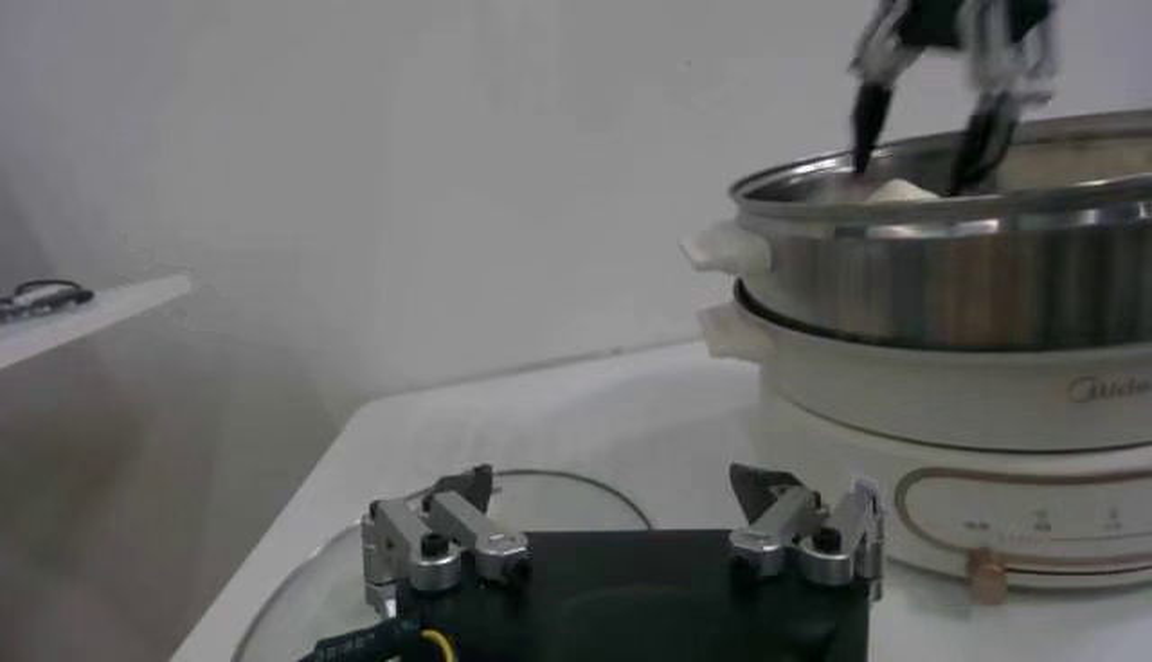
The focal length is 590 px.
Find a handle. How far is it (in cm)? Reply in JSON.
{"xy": [726, 249], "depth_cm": 35.7}
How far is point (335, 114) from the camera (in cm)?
65.6
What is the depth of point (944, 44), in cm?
33.1
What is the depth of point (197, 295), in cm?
72.1
